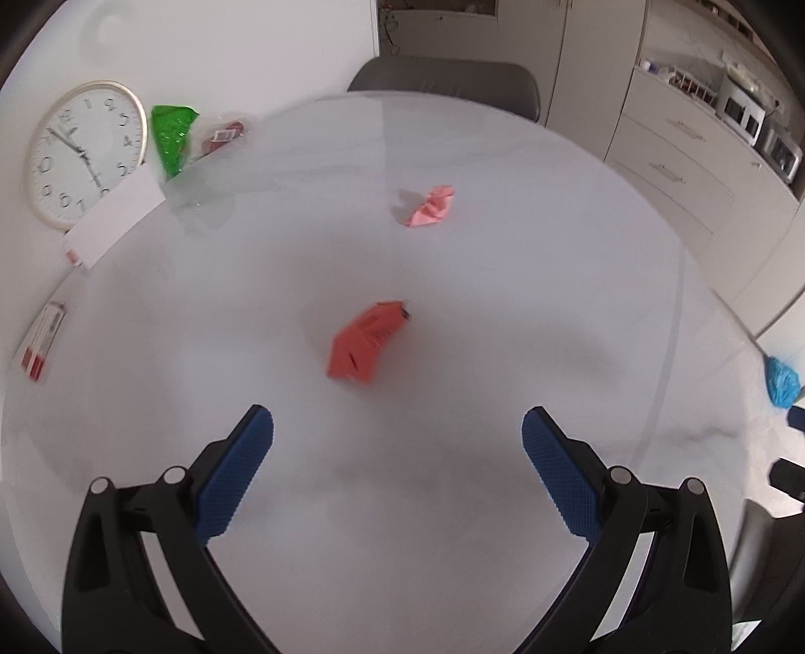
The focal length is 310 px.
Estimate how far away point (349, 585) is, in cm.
14.7
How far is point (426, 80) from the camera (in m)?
0.561
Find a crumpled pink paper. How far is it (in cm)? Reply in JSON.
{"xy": [432, 206], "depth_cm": 29.0}
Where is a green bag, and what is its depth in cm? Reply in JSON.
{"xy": [170, 135], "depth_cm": 35.1}
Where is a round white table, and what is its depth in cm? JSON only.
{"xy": [503, 281], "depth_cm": 26.4}
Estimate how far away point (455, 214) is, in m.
0.312
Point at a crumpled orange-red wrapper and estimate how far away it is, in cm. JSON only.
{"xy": [364, 341], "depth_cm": 20.1}
